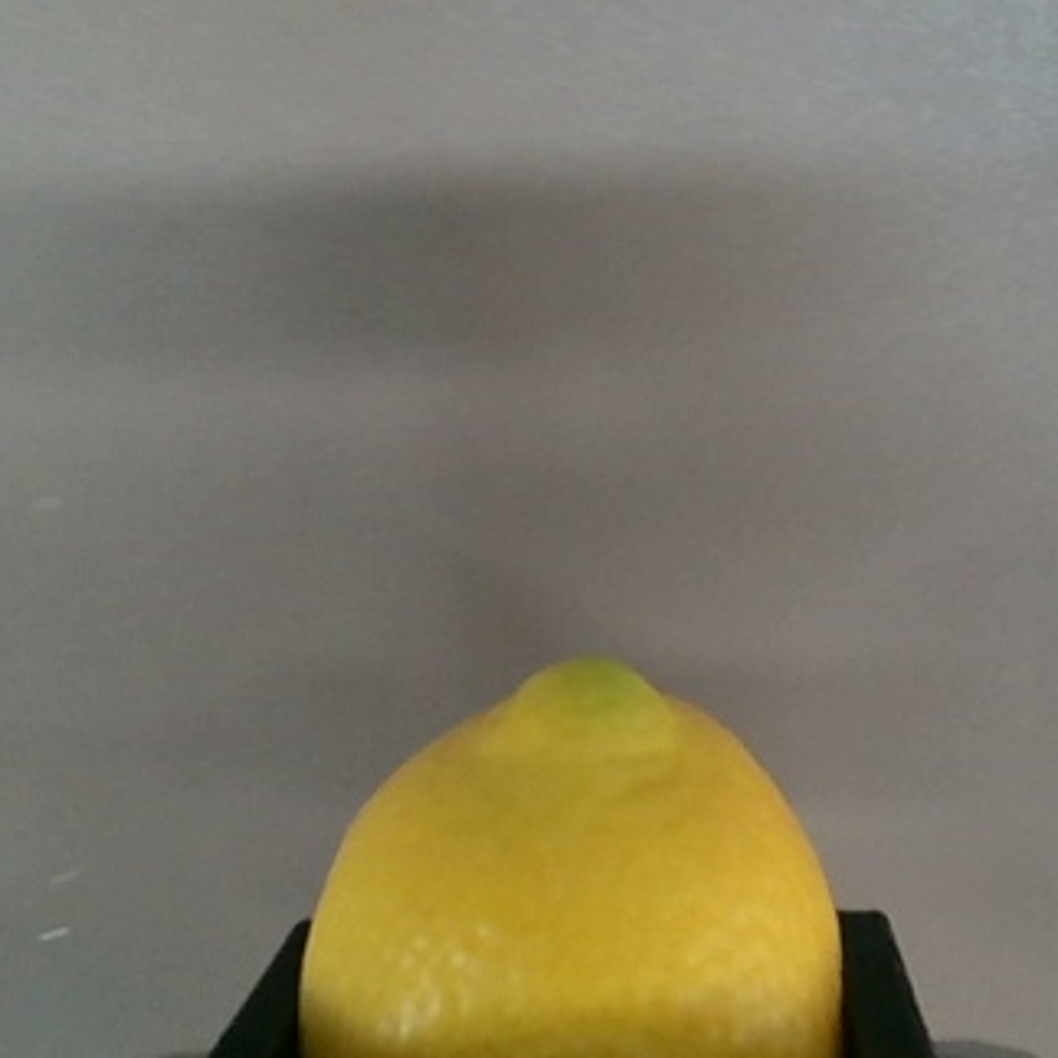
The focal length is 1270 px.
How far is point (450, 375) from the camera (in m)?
0.23
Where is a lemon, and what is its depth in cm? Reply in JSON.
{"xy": [574, 961], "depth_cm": 12.7}
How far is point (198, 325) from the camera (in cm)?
23.6
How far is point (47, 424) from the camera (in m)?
0.24
